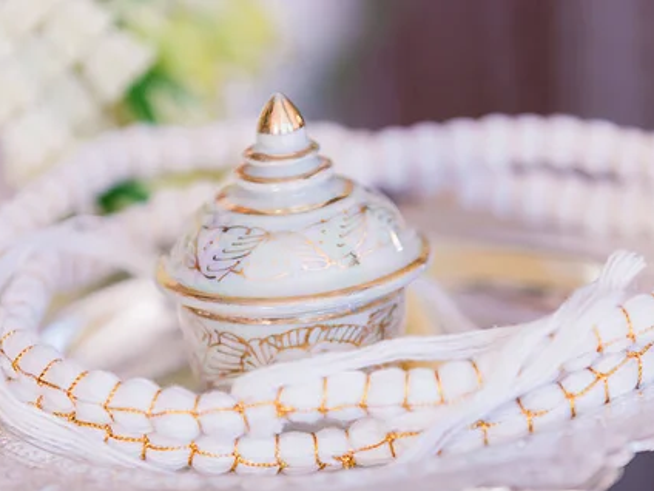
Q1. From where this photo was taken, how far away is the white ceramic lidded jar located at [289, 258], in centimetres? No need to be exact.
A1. Approx. 42 centimetres.

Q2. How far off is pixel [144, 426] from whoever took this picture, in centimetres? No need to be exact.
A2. Approx. 40 centimetres.

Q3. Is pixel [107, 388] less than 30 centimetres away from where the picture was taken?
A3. No.

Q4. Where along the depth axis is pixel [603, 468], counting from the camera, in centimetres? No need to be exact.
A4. Approx. 37 centimetres.

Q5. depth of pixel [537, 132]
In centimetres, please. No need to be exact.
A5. Approx. 54 centimetres.

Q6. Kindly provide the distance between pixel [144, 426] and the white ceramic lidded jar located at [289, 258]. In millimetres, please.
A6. Approx. 53 millimetres.

